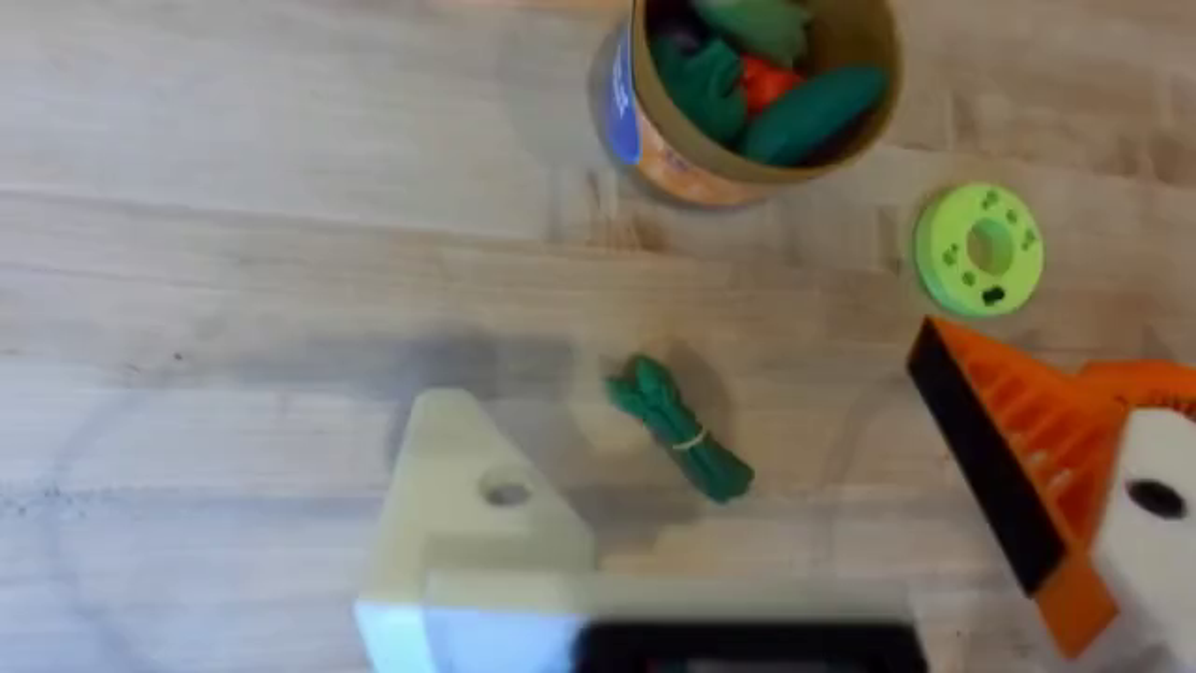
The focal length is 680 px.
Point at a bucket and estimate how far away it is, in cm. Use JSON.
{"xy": [683, 161], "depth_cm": 32.1}
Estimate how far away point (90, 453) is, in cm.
29.9
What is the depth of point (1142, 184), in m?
0.50
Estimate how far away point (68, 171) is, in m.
0.30
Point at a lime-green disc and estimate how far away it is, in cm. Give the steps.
Position in the image: (978, 236)
Endpoints: (979, 184), (979, 316)
Size in pixels = 316 - 184 = 132 px
Actual size ~ 8.5 cm
Distance = focal length * actual size / size in pixels = 680 * 8.5 / 132 = 43.8 cm
